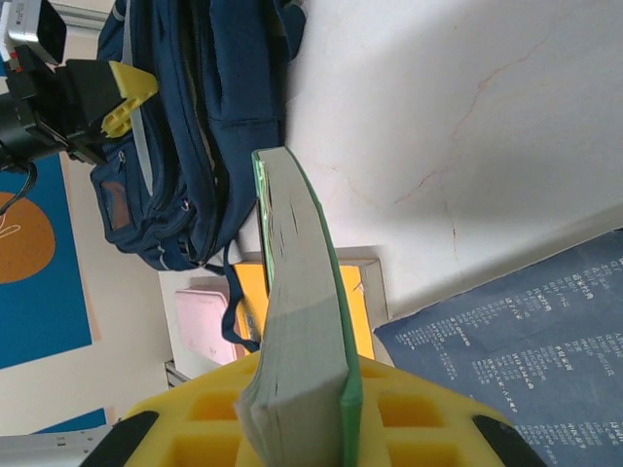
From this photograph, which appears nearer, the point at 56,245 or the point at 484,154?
the point at 484,154

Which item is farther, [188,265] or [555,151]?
[188,265]

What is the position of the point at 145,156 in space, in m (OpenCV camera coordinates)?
(-0.152, -0.072, 0.353)

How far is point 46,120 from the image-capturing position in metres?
0.298

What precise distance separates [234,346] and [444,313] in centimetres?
27.5

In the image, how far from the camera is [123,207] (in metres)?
0.507

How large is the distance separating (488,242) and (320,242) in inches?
5.95

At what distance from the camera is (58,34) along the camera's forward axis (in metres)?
0.339

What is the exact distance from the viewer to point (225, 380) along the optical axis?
75 millimetres

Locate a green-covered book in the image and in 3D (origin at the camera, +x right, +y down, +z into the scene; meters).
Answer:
[303, 293], at (-0.001, 0.010, 0.063)

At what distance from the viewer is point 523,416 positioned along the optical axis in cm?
18.1

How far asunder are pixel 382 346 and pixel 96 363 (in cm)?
68.3

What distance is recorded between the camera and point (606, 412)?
0.153m

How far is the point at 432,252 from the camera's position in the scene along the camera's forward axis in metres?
0.221

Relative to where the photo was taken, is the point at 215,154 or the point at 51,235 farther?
the point at 51,235

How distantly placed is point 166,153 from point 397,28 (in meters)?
0.222

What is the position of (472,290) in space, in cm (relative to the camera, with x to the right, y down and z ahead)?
(8.1, 2.8, 18.9)

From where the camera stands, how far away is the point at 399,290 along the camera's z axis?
0.246m
